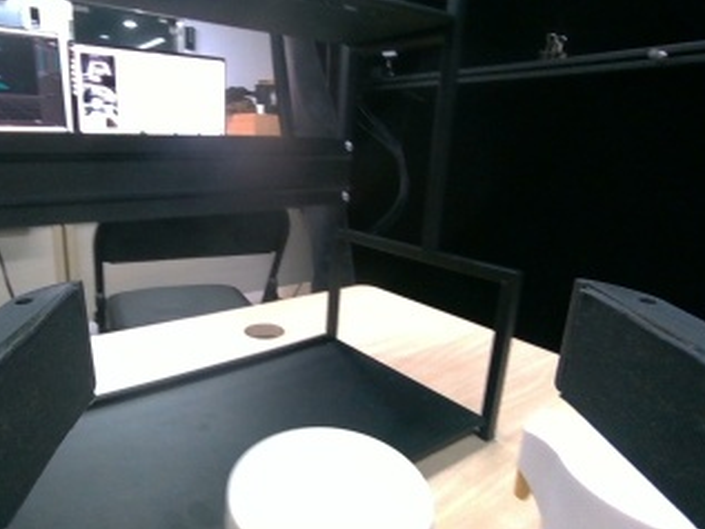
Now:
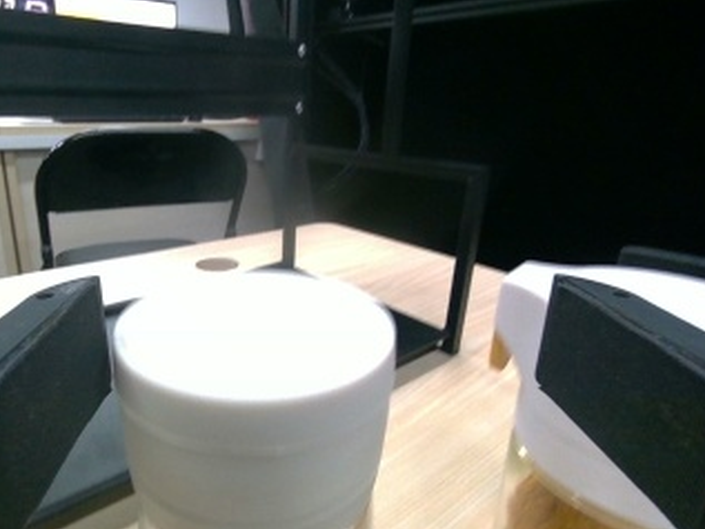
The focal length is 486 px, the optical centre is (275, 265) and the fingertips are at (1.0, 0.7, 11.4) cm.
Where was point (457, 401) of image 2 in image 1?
[492, 491]
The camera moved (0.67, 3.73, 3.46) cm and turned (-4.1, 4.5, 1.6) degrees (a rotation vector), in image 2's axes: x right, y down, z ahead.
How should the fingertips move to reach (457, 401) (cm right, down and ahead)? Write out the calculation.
In image 1: (492, 491)
Lens distortion: small
Without the rotation = (492, 491) rotated by (4.1, -4.5, -1.6) degrees = (448, 439)
Disparity in y = 439 - 401 = 38 px
Pixels from centre = 439 - 265 = 174 px
Depth = (focal length × move down - pixels from centre × move ahead) / disparity = (486 × 3.73 - 174 × 3.46) / 38 = (1812.78 - 602.04) / 38 = 1210.74 / 38 = 31.9 cm
Right of the camera = (x - centre x) × depth / focal length = (457 - 275) × 31.9 / 486 = 11.9 cm
Down from the camera = (y - centre y) × depth / focal length = (401 - 265) × 31.9 / 486 = 8.9 cm
Offset = (right, down, depth) - fingertips = (11.9, 8.9, 31.9) - (1.0, 0.7, 11.4) = (10.9, 8.2, 20.5) cm
Between the fingers? no
